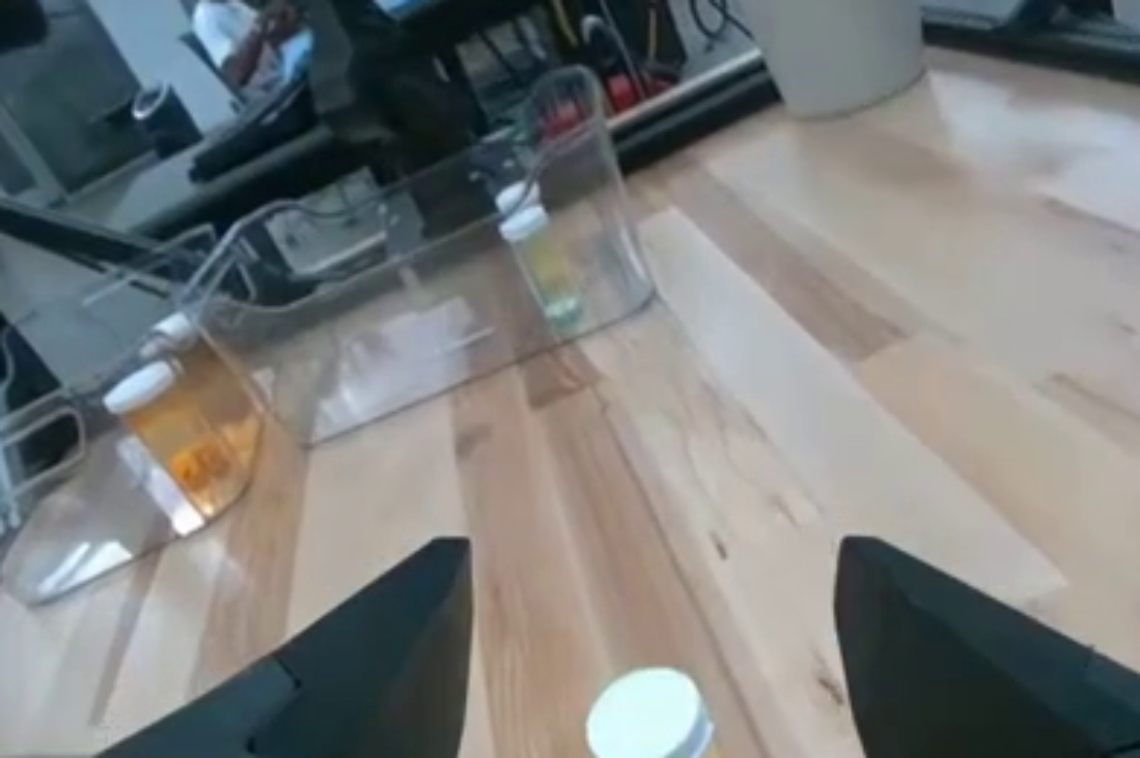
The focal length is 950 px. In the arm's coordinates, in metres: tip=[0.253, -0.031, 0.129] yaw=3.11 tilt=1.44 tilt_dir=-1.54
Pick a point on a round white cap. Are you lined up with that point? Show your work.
Round white cap: pixel (526, 223)
Going straight down, the gripper lands: below the image
Gap right in the image ≈ -0.062 m
Gap up in the image ≈ 0.404 m
Image right, in the arm's axes = (cos(yaw), sin(yaw)) = (cos(3.11), sin(3.11)) = (-1.000, 0.032)
Image up, in the arm's axes = (-sin(yaw), cos(yaw)) = (-0.032, -1.000)
Move = gap right × image right + gap up × image up = -0.062 × (-1.000, 0.032) + 0.404 × (-0.032, -1.000) = (0.049, -0.406) m
Target = tip + move = (0.253, -0.031) + (0.049, -0.406) = (0.302, -0.437) m
Distance to move = √(0.049² + (-0.406)²) = 0.409 m
Lined up (within 0.02 m)? 0.409 ≥ 0.02, so no
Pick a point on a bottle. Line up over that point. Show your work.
Bottle: pixel (648, 718)
Going straight down, the gripper lands: below the image
Gap right in the image ≈ -0.029 m
Gap up in the image ≈ 0.066 m
Image right, in the arm's axes = (cos(yaw), sin(yaw)) = (cos(3.11), sin(3.11)) = (-1.000, 0.032)
Image up, in the arm's axes = (-sin(yaw), cos(yaw)) = (-0.032, -1.000)
Move = gap right × image right + gap up × image up = -0.029 × (-1.000, 0.032) + 0.066 × (-0.032, -1.000) = (0.027, -0.067) m
Target = tip + move = (0.253, -0.031) + (0.027, -0.067) = (0.280, -0.098) m
Distance to move = √(0.027² + (-0.067)²) = 0.072 m
Lined up before the move (within 0.02 m)? 0.072 ≥ 0.02, so no
